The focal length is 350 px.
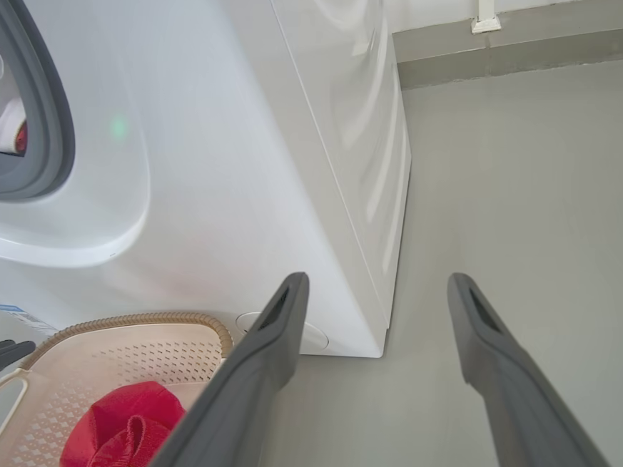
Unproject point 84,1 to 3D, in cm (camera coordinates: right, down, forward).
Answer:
(-11.6, -11.9, 19.1)

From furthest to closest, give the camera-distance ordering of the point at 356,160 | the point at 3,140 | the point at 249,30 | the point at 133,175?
the point at 3,140 → the point at 356,160 → the point at 133,175 → the point at 249,30

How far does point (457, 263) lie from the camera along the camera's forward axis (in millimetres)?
478

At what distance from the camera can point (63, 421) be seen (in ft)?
1.54

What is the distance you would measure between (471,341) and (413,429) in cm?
34.8

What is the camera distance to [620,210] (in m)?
0.43

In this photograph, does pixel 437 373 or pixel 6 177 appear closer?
pixel 6 177

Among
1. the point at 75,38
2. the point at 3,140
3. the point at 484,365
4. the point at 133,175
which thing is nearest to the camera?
the point at 484,365

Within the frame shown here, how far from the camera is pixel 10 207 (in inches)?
15.04

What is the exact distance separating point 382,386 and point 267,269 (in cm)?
21.2

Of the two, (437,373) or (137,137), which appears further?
(437,373)

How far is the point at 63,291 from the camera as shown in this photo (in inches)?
18.36

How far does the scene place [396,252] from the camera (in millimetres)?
489

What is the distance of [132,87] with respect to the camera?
0.21m

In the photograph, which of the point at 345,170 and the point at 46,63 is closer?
the point at 46,63

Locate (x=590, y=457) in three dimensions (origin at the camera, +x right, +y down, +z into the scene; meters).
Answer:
(0.043, 0.035, 0.048)

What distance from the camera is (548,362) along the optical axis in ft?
1.15

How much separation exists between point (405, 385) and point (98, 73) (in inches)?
15.69

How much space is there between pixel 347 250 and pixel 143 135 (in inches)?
6.72

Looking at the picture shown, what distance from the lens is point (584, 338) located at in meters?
0.35

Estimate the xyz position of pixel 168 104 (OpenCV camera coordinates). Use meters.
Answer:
(-0.079, -0.073, 0.208)

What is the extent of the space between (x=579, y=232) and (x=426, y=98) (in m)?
0.50

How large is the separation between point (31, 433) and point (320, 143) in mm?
474
